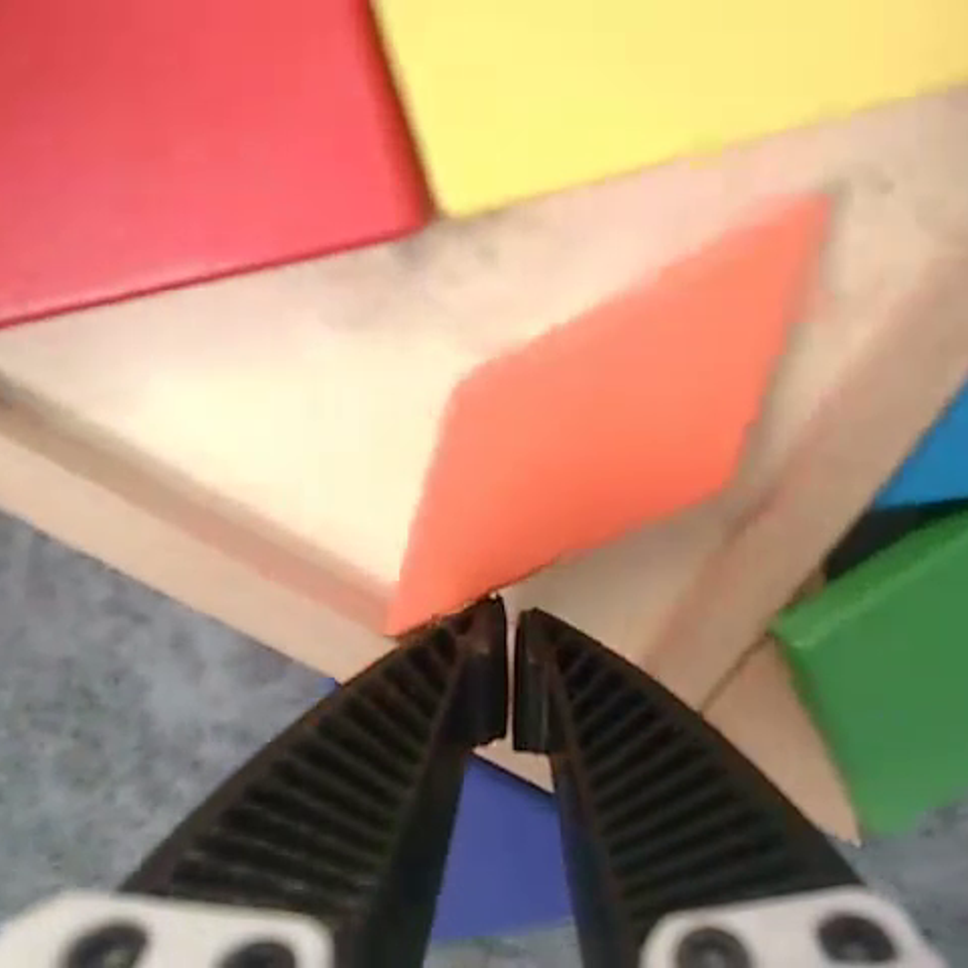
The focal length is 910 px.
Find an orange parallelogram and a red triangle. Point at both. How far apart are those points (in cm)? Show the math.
Orange parallelogram: pixel (612, 414), depth ≈ 11.4 cm
Red triangle: pixel (160, 142), depth ≈ 10.0 cm
Difference across the image ≈ 5.8 cm
Depth difference = 11.4 − 10.0 = 1.4 cm
Distance = √(difference across the image² + depth difference²) = √(5.8² + 1.4²) = 6.0 cm
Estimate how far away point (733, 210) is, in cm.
11.0
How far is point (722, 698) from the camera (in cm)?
12.8
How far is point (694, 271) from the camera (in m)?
0.111
